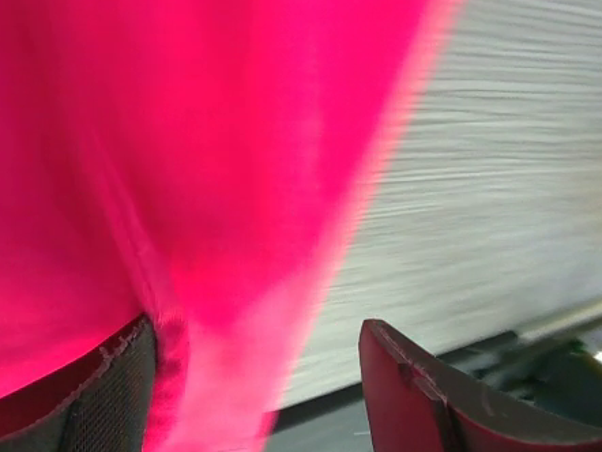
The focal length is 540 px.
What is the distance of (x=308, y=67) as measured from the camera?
0.453 ft

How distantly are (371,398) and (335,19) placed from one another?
9.4 centimetres

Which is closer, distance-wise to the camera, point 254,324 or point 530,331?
point 254,324

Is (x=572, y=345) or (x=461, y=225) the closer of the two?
(x=461, y=225)

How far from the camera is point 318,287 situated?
196mm

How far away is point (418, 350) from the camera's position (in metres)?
0.116

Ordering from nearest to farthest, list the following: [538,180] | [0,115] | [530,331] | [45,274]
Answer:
[0,115]
[45,274]
[538,180]
[530,331]

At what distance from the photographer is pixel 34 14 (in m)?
0.097

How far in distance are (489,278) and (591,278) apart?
136 mm

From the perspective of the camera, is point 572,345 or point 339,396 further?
point 572,345

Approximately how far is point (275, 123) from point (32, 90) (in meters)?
0.060

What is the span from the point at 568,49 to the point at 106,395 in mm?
192

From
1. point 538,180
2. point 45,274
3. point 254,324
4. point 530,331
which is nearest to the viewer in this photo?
point 45,274

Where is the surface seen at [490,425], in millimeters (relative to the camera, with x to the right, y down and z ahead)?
(26, 28, 74)

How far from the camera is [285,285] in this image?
0.595 ft

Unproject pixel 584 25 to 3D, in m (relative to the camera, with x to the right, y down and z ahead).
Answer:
(0.099, -0.070, 0.196)

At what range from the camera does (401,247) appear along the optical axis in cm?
21.2

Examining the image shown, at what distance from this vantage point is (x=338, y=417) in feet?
0.891

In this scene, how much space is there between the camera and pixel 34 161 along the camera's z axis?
111mm

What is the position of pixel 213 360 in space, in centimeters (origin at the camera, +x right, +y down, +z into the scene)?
(-3.0, 4.6, 18.1)

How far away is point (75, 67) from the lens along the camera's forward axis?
106mm

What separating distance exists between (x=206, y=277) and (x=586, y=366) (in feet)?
1.105

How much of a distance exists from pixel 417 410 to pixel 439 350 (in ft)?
0.700
